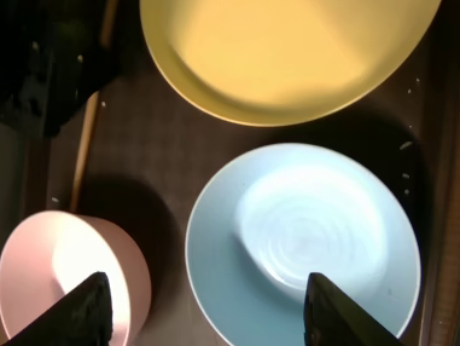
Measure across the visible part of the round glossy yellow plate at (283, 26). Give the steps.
Physical size ≈ 16.8 cm
Opposite edges: (145, 36), (421, 36)
Size in the image = 421 − 145 = 276 px
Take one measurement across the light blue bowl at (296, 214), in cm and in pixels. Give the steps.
Physical size ≈ 11.8 cm
Opposite edges: (197, 298), (402, 209)
Size in the image = √((402 − 197)² + (298 − 209)²) = 223 px
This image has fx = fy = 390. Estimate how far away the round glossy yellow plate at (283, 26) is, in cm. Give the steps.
Distance from the camera = focal length × physical size / size in the image = 390 × 16.8 / 276 = 23.7 cm
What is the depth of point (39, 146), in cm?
32.7
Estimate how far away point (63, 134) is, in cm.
32.1
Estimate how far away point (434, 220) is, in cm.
21.4
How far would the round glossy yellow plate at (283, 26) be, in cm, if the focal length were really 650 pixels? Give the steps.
Distance from the camera = focal length × physical size / size in the image = 650 × 16.8 / 276 = 39.6 cm
